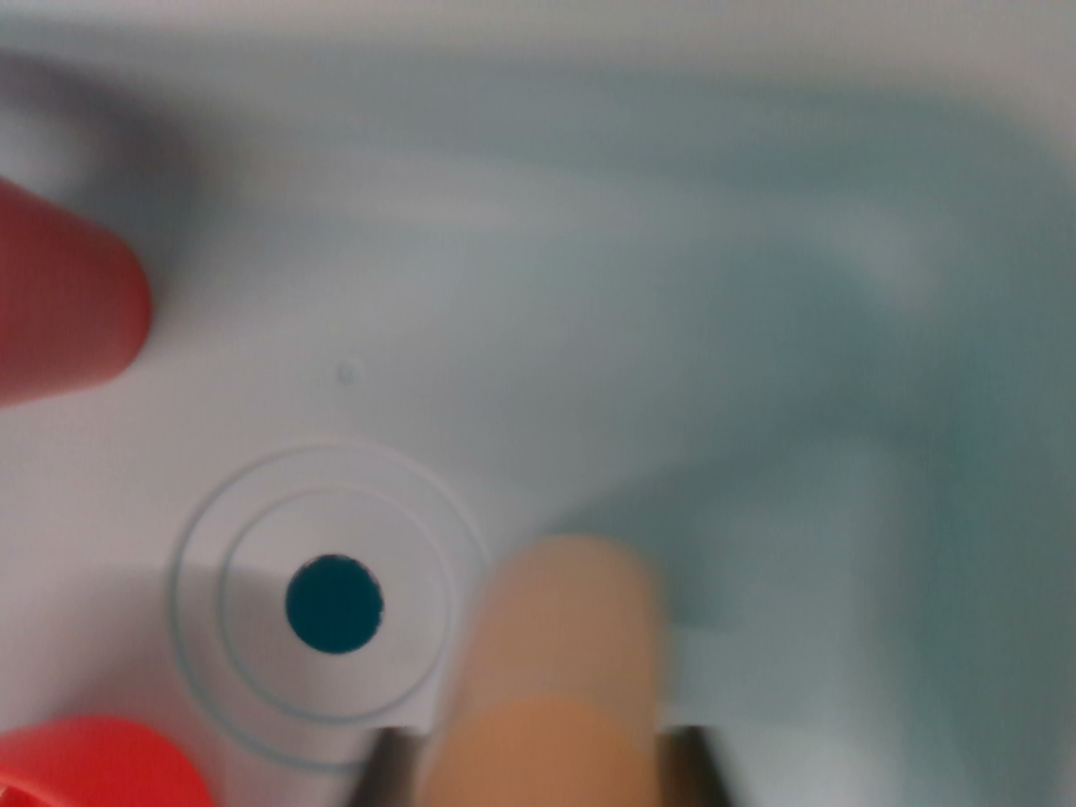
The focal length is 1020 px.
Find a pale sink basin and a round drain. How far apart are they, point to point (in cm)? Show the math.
Pale sink basin: at (673, 303), depth ≈ 17.8 cm
Round drain: at (333, 606), depth ≈ 18.6 cm
Gap across the image ≈ 8.1 cm
Depth gap = 18.6 - 17.8 = 0.8 cm
Distance = sqrt(gap across the image^2 + depth gap^2) = sqrt(8.1^2 + 0.8^2) = 8.1 cm
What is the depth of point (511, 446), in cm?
18.1
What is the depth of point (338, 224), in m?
0.18
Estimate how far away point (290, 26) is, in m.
0.12
